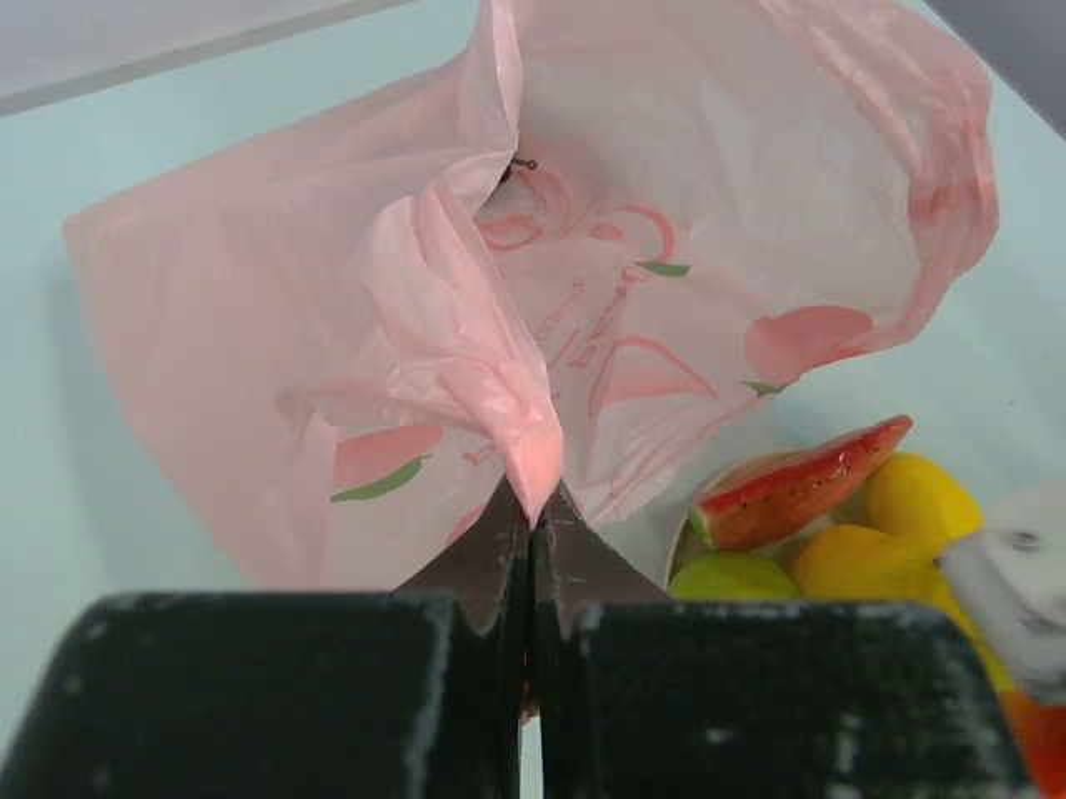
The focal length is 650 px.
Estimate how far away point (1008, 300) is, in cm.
52.7
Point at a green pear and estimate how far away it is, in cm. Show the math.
Location: (733, 578)
Endpoints: (673, 576), (788, 576)
Size in the image = 788 − 673 = 115 px
True size ≈ 6.1 cm
Distance = focal length × true size ÷ size in the image = 650 × 6.1 ÷ 115 = 34.5 cm
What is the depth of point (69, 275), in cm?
40.7
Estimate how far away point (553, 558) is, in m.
0.09
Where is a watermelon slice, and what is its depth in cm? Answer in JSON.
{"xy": [800, 483], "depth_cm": 36.6}
